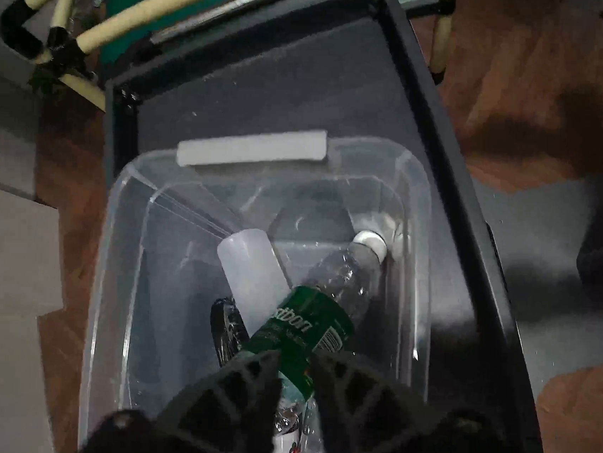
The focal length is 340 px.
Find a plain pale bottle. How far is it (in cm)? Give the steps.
Location: (251, 272)
Opposite edges: (230, 289), (281, 267)
Size in the image = sqrt((281 - 230)^2 + (289 - 267)^2) = 56 px
Actual size: about 5.3 cm
Depth = focal length * actual size / size in the image = 340 * 5.3 / 56 = 32.2 cm
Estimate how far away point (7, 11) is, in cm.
33.1
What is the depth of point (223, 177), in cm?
23.4
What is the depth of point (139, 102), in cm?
44.4
